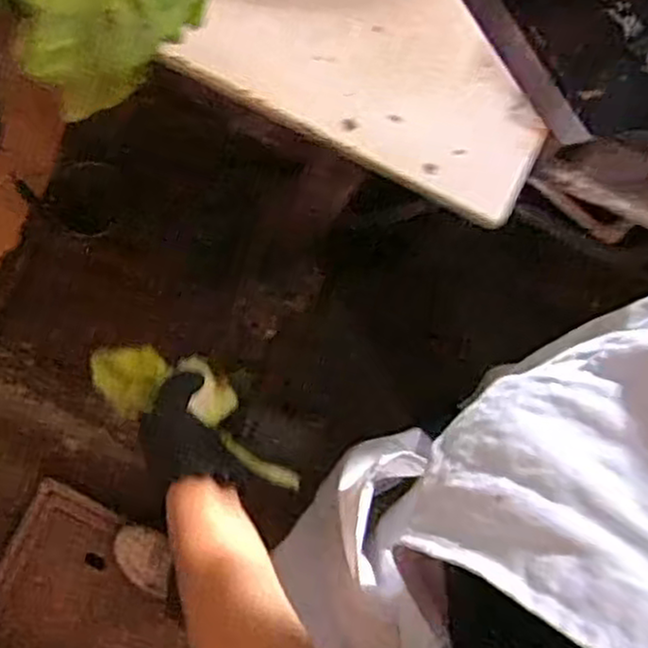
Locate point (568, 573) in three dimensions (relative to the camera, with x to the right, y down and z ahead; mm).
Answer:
(63, 65, 211)

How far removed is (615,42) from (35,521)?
1166 mm

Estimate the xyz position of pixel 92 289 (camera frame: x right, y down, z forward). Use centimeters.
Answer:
(-43.6, -6.5, 134.8)

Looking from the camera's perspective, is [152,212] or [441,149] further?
[152,212]

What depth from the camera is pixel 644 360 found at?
0.27 meters

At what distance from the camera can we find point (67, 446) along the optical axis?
1.32 meters

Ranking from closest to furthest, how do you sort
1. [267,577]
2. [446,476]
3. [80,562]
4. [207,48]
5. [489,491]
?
[489,491] < [446,476] < [267,577] < [207,48] < [80,562]

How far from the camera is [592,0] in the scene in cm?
36.0

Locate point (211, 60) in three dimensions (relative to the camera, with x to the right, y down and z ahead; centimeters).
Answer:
(-9.3, -21.8, 59.3)

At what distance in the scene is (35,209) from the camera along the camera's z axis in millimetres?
1237

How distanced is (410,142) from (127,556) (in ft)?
2.91

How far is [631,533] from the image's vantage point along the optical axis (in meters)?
0.21

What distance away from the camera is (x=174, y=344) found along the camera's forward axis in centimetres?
141.6

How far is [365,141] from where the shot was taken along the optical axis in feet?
2.00

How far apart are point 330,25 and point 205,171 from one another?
0.72 metres

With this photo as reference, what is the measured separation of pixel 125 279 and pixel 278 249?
0.29 m

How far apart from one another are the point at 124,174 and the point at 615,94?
1025mm

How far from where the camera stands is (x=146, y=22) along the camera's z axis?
55.4 centimetres

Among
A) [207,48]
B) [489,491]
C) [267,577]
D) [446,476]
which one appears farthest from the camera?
[207,48]

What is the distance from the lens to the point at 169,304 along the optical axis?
1.39 meters

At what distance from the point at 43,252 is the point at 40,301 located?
0.318 feet

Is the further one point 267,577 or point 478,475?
point 267,577

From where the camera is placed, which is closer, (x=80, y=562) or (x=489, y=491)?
(x=489, y=491)
